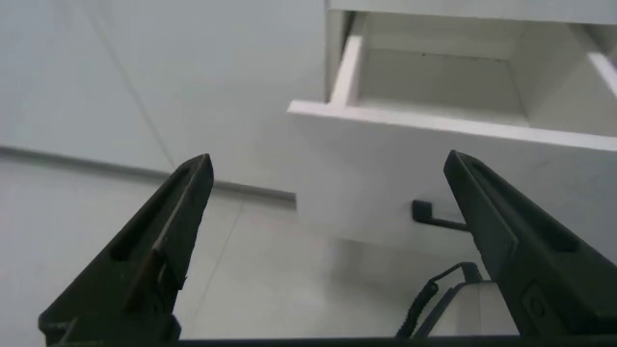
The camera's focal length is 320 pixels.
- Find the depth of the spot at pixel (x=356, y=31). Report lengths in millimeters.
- It's 408 mm away.
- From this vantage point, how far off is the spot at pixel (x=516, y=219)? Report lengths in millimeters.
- It's 88 mm away.
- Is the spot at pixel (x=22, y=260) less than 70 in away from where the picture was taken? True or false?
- True
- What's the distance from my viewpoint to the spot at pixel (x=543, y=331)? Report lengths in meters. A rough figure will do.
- It's about 0.07 m away.
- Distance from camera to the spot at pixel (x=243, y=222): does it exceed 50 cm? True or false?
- True
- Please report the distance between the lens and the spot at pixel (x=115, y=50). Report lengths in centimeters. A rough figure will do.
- It's about 51 cm away.
